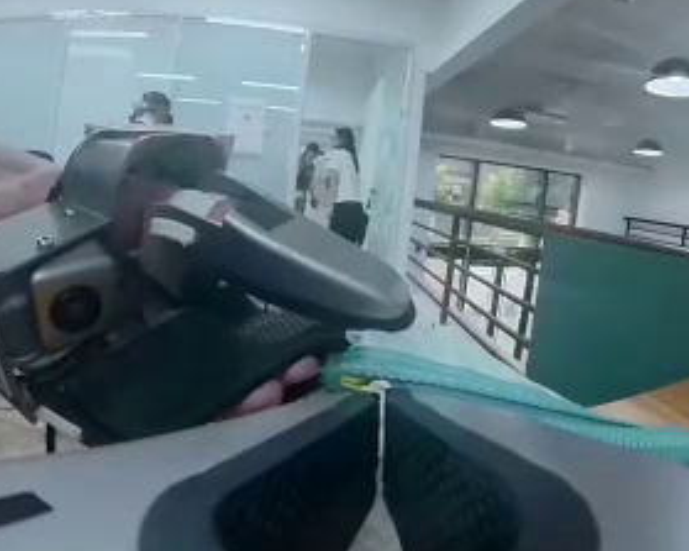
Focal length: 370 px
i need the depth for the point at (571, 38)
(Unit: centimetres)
It's roughly 298.3 centimetres from the lens.

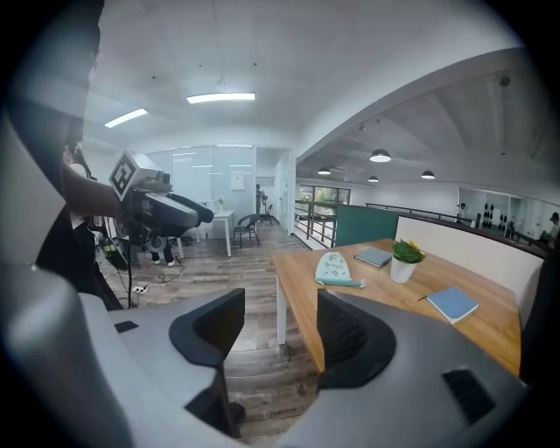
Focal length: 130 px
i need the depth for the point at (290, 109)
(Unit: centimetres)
It's roughly 272.1 centimetres from the lens.

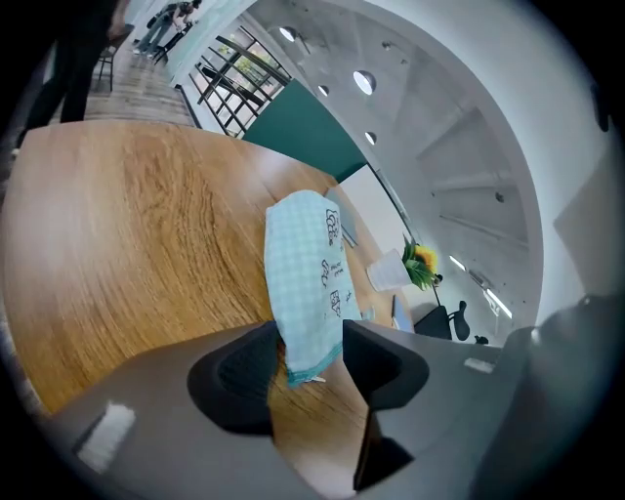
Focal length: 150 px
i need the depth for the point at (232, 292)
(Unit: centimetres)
It's roughly 10.0 centimetres from the lens.

